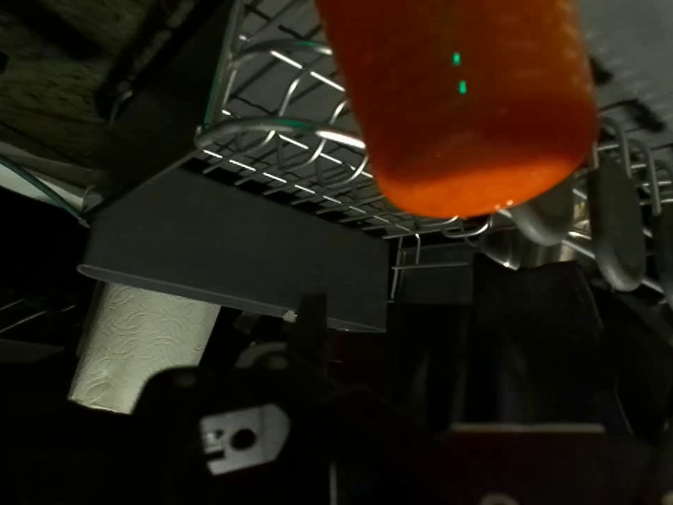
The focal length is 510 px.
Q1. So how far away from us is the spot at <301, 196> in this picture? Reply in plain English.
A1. 18.7 in.

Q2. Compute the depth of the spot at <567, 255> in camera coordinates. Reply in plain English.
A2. Depth: 12.7 in.

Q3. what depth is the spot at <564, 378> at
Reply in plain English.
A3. I'd estimate 13.7 in.

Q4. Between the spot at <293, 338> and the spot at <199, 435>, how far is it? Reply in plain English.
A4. About 1.5 in.

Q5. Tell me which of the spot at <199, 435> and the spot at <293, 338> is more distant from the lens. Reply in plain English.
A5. It's the spot at <293, 338>.

